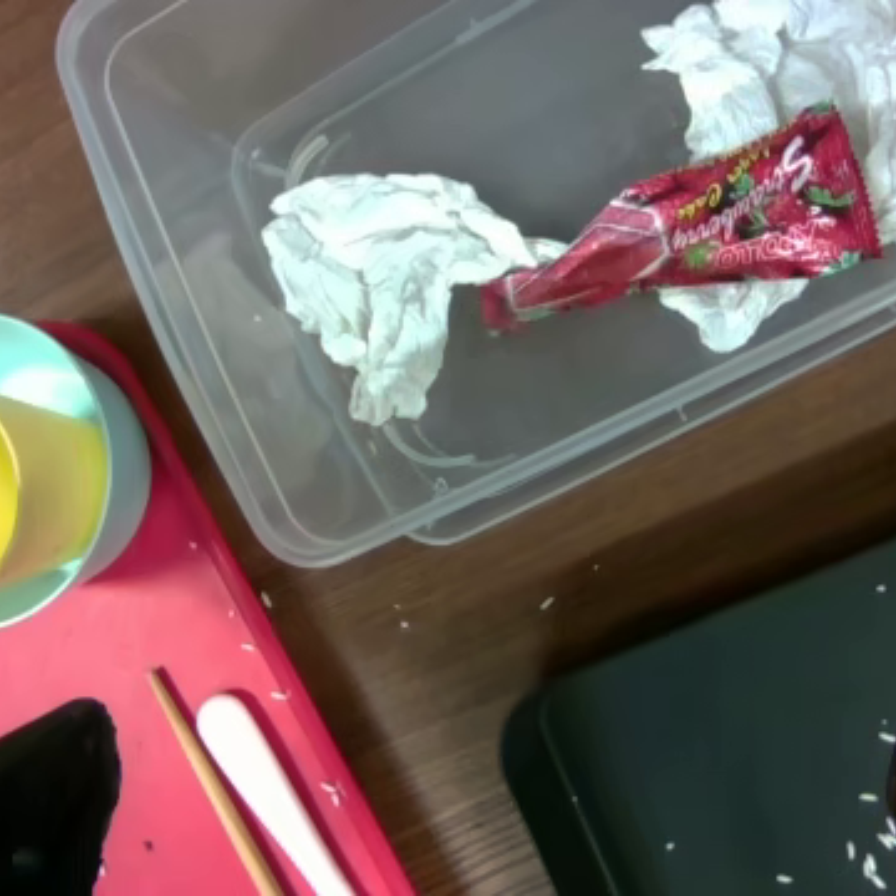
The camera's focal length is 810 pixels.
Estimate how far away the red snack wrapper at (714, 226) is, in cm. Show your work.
True size ≈ 13.3 cm
Edges: (485, 303), (863, 177)
Size in pixels = √((863 − 485)² + (303 − 177)²) = 398 px
Distance = focal length × true size ÷ size in pixels = 810 × 13.3 ÷ 398 = 27.1 cm
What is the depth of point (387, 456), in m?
0.314
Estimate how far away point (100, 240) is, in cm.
34.5
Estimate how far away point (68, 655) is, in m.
0.339
